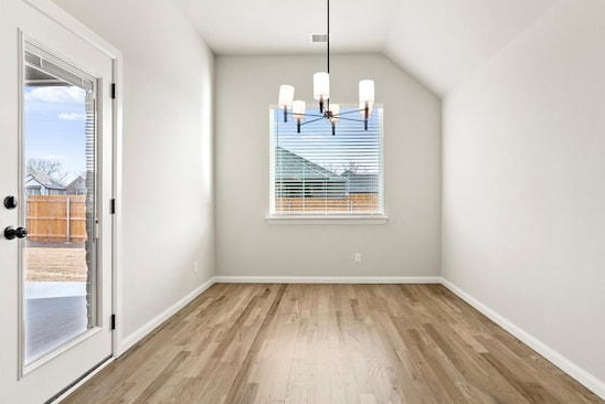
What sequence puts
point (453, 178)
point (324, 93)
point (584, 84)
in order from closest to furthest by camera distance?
1. point (584, 84)
2. point (324, 93)
3. point (453, 178)

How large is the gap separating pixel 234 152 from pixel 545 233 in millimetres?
3758

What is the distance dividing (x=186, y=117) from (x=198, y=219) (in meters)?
1.16

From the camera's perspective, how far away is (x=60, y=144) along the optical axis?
2.31 meters

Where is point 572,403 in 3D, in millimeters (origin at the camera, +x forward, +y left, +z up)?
(2130, -1452, -1082)

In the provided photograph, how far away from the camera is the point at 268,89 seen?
5.31m

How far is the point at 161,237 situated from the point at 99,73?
1506mm

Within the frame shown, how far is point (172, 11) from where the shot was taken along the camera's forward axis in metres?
3.88

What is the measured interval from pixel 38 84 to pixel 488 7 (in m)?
3.15

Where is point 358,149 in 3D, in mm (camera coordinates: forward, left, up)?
(5328, -748, 700)

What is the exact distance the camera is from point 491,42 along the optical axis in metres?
3.43

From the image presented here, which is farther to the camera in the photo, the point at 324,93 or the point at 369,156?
the point at 369,156

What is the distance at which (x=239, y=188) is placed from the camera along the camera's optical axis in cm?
533

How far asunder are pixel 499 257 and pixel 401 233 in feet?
5.75

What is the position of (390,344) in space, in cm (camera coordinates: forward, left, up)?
(303, -67, -108)

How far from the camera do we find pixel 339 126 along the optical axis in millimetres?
5366

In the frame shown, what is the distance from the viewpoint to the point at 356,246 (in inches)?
207

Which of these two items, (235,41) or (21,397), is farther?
(235,41)

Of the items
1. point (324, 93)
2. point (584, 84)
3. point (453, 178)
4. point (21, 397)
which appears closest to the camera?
point (21, 397)

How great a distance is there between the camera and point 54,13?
2216mm

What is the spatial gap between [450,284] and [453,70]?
249cm

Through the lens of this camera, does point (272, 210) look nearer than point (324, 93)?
No

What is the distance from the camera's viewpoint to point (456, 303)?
4238mm
